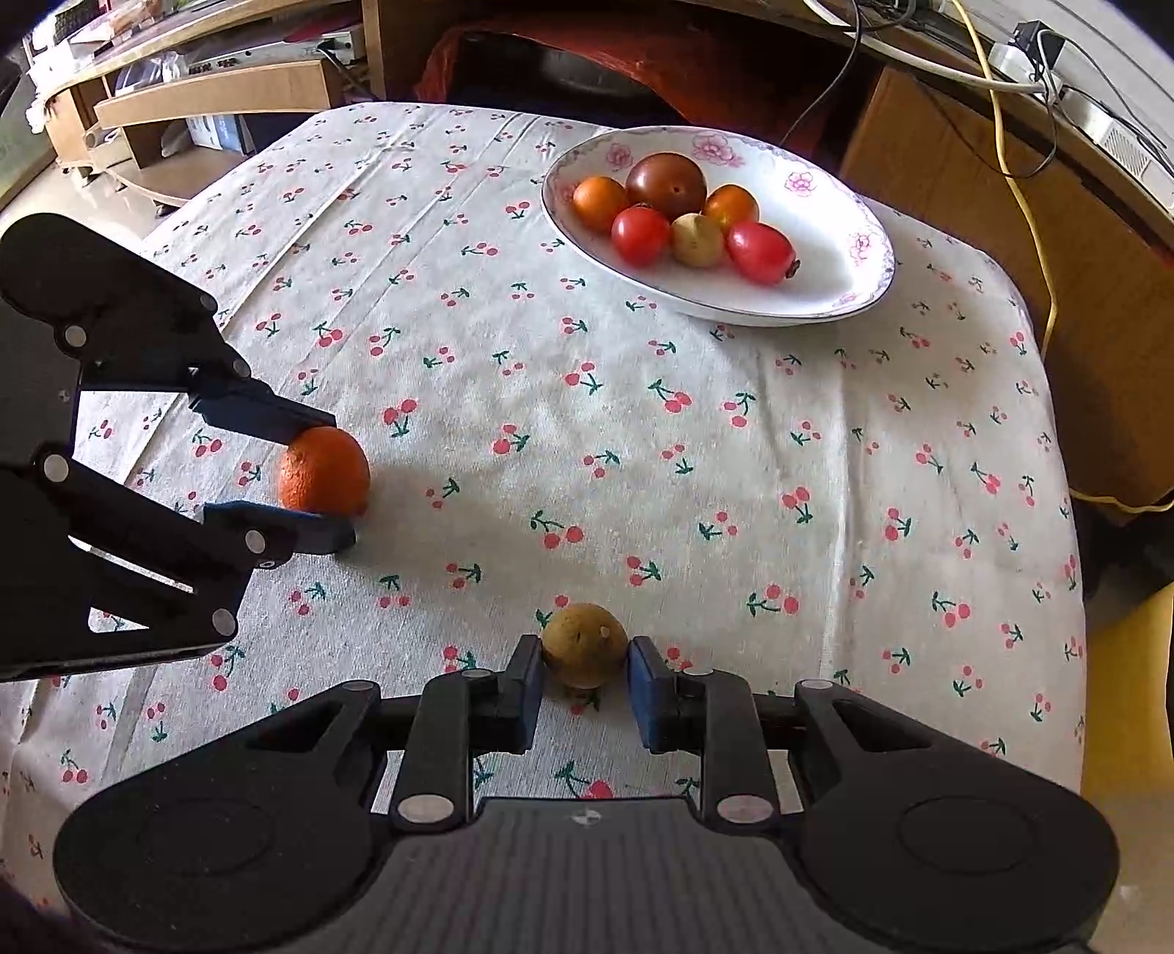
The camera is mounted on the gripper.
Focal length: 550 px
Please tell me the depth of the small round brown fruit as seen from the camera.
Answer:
The depth is 135 mm.
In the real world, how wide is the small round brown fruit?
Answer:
Looks like 23 mm.
